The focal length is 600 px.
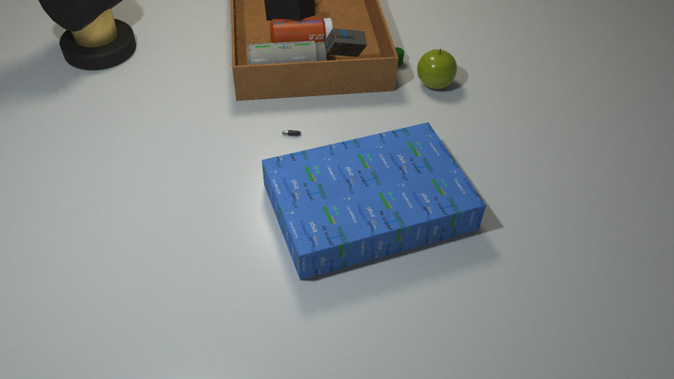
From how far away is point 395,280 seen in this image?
33.48 inches

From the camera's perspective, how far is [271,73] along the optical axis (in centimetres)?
107.8

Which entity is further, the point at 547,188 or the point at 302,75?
the point at 302,75

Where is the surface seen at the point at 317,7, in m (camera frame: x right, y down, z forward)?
(-0.043, -0.408, 1.340)

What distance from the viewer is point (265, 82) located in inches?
42.94

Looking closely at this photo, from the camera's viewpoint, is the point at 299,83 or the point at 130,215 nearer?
the point at 130,215

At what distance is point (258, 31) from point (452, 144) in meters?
0.498

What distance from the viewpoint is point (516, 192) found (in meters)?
0.973

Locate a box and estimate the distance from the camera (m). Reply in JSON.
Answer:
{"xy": [345, 42], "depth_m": 1.093}

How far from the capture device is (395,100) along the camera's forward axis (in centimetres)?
112.6

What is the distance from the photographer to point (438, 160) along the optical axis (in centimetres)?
93.6

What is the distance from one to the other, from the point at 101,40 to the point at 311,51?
0.410m

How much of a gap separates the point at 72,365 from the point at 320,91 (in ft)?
2.058

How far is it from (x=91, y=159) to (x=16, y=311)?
0.293 m

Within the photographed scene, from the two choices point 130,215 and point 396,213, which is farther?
point 130,215

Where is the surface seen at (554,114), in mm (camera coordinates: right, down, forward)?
(404, -139, 1110)

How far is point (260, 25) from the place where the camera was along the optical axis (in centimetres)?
128.2

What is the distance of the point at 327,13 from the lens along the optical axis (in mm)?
1323
